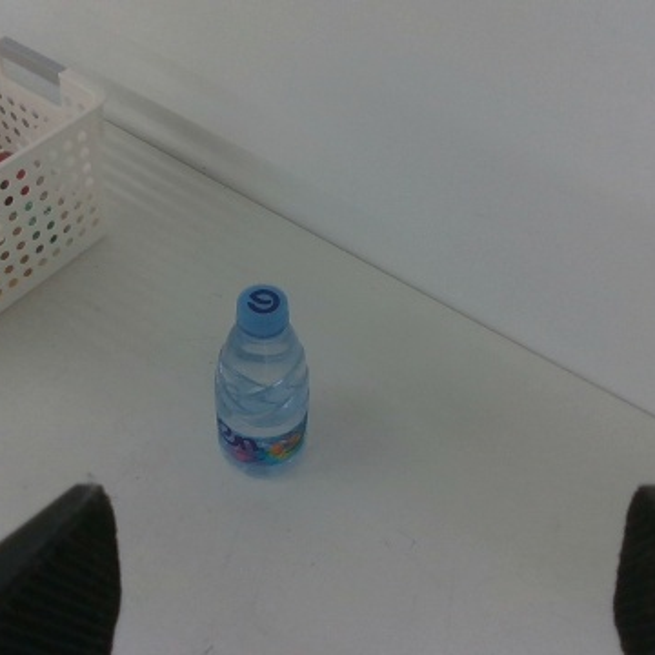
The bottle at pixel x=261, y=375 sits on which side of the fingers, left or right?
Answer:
Left.
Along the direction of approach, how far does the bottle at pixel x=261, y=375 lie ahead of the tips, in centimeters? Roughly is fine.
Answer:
Roughly 37 centimeters.
